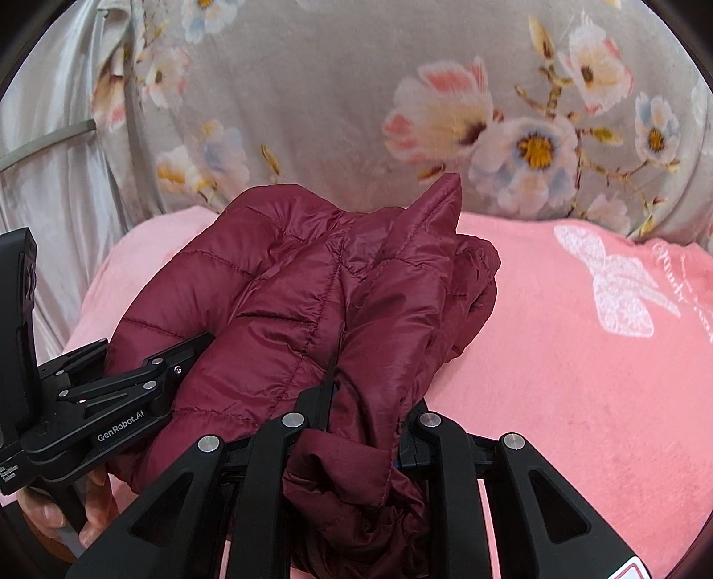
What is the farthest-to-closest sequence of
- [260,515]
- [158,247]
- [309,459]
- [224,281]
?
[158,247] > [224,281] > [309,459] > [260,515]

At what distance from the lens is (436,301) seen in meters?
0.116

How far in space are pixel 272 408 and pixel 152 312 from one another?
11.3 centimetres

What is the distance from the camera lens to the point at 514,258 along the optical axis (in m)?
0.347

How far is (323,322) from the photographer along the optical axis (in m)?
0.134

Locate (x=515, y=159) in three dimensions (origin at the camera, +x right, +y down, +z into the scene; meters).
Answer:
(0.263, -0.233, 0.364)

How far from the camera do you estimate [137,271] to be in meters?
0.409

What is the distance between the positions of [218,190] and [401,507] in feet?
2.091

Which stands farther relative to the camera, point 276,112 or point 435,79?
point 276,112

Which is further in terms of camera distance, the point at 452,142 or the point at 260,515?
the point at 452,142

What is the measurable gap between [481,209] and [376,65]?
1.024ft

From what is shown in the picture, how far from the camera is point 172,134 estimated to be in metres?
0.414

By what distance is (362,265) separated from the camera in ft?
0.501

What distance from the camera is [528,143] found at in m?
0.334

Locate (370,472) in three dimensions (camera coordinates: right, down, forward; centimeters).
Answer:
(0.3, 5.0, 6.8)

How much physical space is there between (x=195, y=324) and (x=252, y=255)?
0.061 m

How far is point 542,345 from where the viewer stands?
9.27 inches

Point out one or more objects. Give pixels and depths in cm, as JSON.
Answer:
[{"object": "floral sheet", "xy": [334, 88], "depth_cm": 32.8}]
